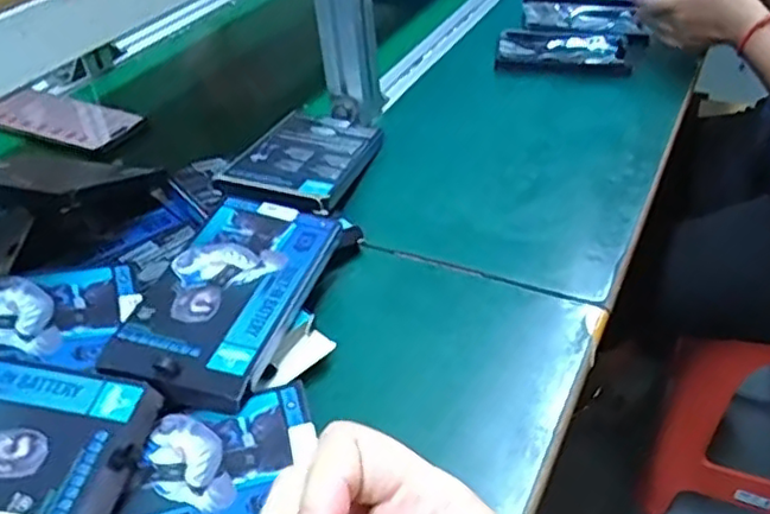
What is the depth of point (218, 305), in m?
0.493
